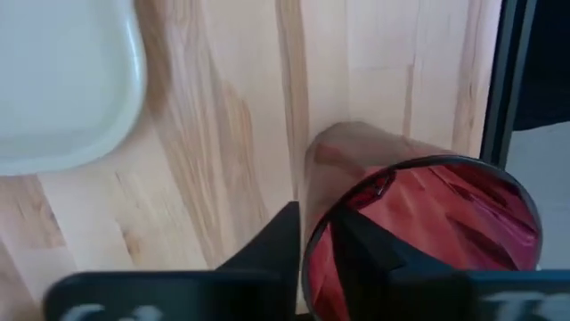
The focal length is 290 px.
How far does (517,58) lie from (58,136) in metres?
0.32

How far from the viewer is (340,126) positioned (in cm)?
20.5

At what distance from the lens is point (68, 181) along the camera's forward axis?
207 mm

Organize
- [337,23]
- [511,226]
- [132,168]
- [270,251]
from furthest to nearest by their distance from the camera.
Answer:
[132,168], [337,23], [511,226], [270,251]

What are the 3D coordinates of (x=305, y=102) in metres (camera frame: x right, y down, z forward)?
(0.012, -0.042, 0.198)

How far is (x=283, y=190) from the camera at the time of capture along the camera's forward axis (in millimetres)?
220

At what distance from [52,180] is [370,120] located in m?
0.23

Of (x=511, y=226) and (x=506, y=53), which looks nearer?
(x=511, y=226)

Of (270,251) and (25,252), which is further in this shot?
(25,252)

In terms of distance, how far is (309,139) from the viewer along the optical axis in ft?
0.68

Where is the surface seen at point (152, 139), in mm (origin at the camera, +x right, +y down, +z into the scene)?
(-94, -17, 200)

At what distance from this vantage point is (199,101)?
0.634ft

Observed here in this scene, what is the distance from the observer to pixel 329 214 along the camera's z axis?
0.335 feet

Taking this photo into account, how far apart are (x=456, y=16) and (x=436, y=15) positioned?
0.044ft

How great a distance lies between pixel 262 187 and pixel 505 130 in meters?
0.19

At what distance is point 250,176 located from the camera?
21.4cm

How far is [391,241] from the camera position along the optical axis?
7.3 centimetres

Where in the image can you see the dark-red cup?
(427, 222)
